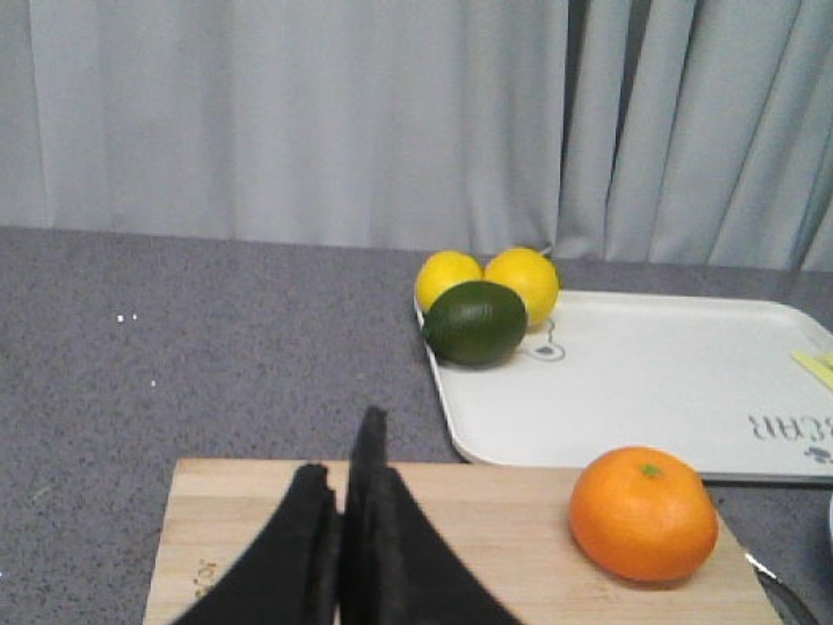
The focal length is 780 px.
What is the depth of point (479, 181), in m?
0.800
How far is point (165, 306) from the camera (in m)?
0.674
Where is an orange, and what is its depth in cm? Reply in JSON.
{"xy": [644, 522], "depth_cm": 40.0}
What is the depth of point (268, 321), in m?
0.668
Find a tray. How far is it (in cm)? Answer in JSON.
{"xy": [690, 376], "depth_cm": 64.2}
